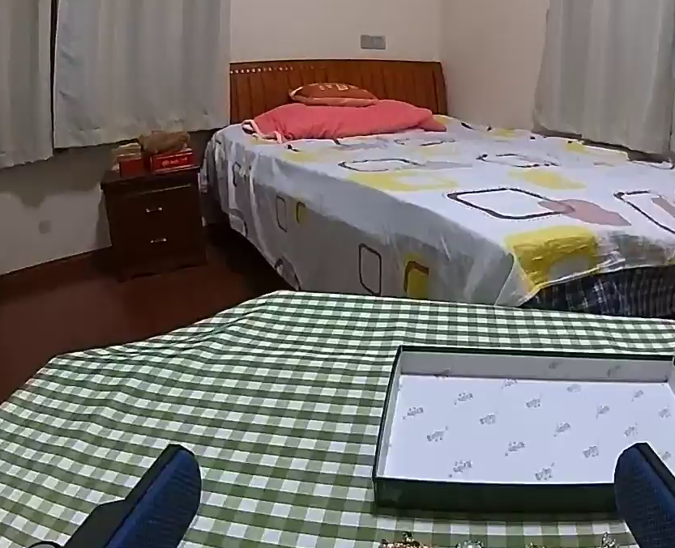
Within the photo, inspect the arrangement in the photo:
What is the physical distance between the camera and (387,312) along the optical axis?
74.8cm

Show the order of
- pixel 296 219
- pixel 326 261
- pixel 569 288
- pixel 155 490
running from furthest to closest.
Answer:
pixel 296 219, pixel 326 261, pixel 569 288, pixel 155 490

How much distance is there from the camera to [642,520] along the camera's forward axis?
84 mm

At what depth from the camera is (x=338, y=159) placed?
5.247 ft

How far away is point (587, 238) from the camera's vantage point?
826mm

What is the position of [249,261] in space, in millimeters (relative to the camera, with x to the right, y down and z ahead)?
(-424, -65, 2397)

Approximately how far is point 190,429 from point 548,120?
2.315 metres

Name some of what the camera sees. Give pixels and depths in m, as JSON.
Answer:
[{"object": "shallow open tray", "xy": [558, 501], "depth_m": 0.336}, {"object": "checked tablecloth", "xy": [165, 396], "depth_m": 0.535}]

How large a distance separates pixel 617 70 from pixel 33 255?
2.950 m

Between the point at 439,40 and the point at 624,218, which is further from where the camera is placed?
the point at 439,40

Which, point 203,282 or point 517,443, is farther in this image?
point 203,282

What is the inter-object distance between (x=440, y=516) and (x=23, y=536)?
366 millimetres

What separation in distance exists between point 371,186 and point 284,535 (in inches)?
35.32

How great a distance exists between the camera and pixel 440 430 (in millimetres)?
459

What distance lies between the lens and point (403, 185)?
3.746 feet

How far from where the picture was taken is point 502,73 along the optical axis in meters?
2.574

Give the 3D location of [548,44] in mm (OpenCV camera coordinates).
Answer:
(985, -1147, 2107)

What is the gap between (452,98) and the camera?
2999mm
